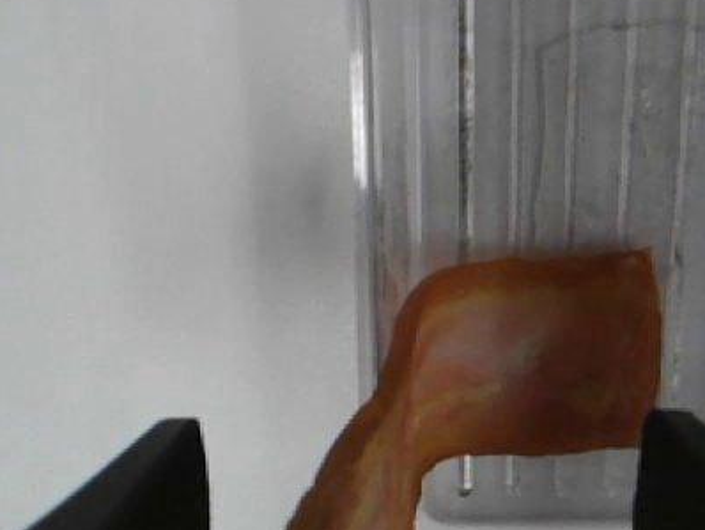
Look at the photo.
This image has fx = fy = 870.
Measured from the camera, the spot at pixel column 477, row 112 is 16.9 cm away.
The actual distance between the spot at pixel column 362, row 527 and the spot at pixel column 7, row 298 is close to 10.3 cm.
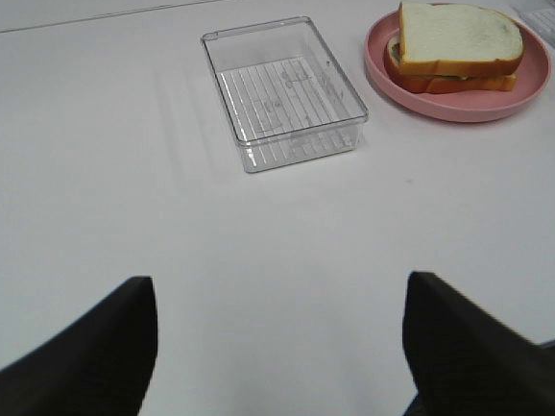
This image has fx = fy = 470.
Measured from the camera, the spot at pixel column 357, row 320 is 37.8 cm away.
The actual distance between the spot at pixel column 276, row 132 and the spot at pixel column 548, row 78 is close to 30.1 cm.
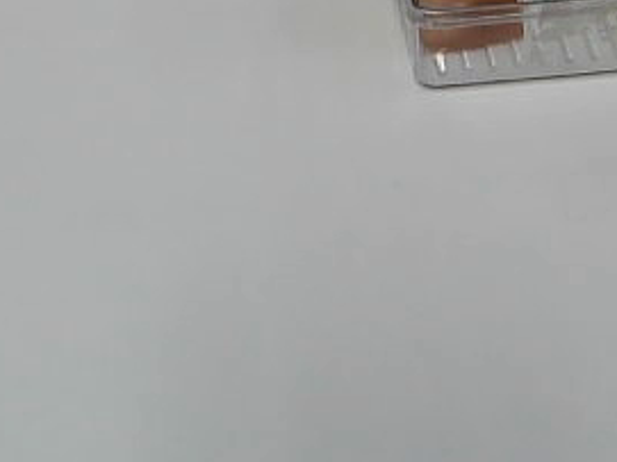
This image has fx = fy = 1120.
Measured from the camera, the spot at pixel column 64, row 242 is 42.7 cm away.
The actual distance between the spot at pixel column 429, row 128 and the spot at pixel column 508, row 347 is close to 10.1 cm.
